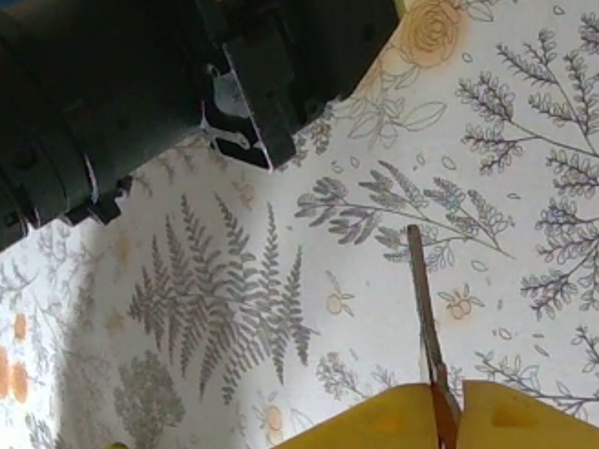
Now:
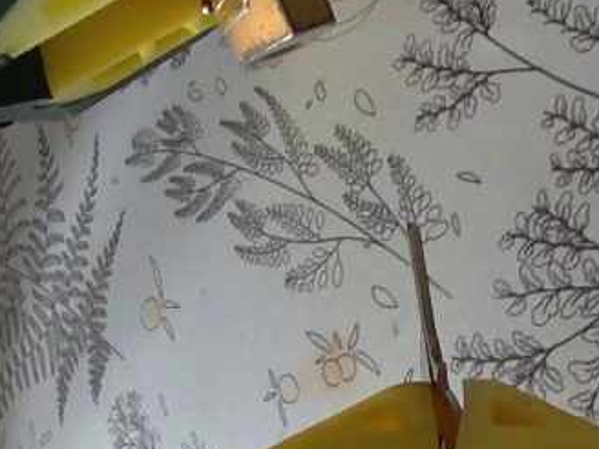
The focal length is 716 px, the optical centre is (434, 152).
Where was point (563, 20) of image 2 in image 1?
[548, 111]
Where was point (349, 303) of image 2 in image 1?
[460, 273]
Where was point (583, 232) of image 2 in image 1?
[574, 215]
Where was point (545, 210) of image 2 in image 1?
[554, 208]
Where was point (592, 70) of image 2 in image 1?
[566, 135]
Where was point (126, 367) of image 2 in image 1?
[323, 339]
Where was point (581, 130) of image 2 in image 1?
[565, 165]
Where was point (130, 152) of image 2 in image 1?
[297, 209]
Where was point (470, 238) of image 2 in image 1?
[519, 227]
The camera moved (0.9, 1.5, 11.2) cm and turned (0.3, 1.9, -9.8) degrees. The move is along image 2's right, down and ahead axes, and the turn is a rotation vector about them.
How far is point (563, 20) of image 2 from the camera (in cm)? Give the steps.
Match in image 1: (548, 111)
Lens distortion: small
Without the rotation = (548, 111) rotated by (-0.3, -1.9, 9.8) degrees = (529, 133)
Parallax in y = 133 - 20 = 113 px
Pixels from centre = 133 - 152 = -19 px
Depth = (focal length * move down - pixels from centre * move ahead) / parallax = (716 * 1.5 - (-19) * 11.2) / 113 = (1074 - (-212.8)) / 113 = 1286.8 / 113 = 11.4 cm
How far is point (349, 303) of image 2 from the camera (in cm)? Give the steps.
Match in image 1: (460, 273)
Lens distortion: small
Without the rotation = (460, 273) rotated by (-0.3, -1.9, 9.8) degrees = (415, 277)
Parallax in x = 415 - 349 = 66 px
Pixels from centre = 415 - 434 = -19 px
Depth = (focal length * move right - pixels from centre * move ahead) / parallax = (716 * 0.9 - (-19) * 11.2) / 66 = (644.4 - (-212.8)) / 66 = 857.2 / 66 = 13.0 cm
